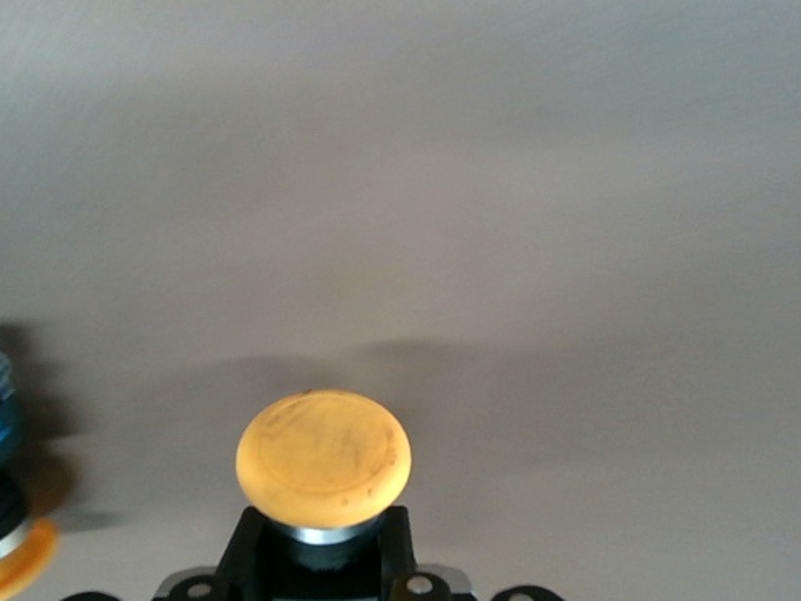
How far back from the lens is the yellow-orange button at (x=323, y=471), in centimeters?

13.3

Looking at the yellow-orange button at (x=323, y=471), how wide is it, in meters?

0.040

